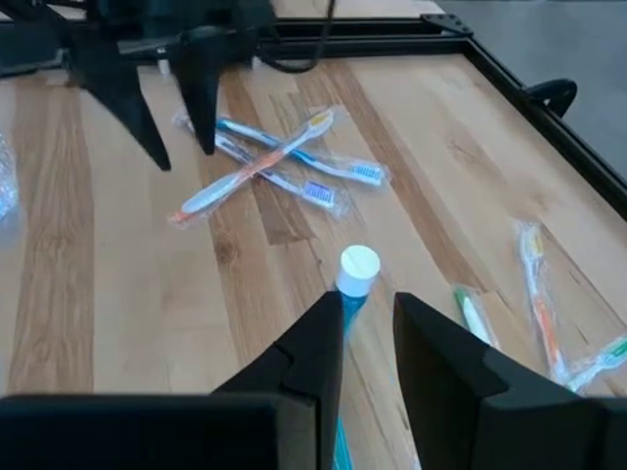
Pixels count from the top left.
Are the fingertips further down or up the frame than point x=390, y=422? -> up
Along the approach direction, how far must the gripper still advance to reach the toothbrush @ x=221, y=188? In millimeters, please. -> ~267 mm
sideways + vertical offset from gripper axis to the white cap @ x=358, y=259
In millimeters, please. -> right: 6 mm, down: 39 mm
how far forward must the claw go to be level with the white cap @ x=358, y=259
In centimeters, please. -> ~11.9 cm
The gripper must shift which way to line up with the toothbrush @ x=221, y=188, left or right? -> left
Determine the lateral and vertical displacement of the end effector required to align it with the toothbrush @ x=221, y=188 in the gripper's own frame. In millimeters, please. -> left: 105 mm, down: 36 mm
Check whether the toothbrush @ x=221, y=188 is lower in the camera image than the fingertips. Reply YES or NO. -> NO
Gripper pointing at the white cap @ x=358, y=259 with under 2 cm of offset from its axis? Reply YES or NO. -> NO
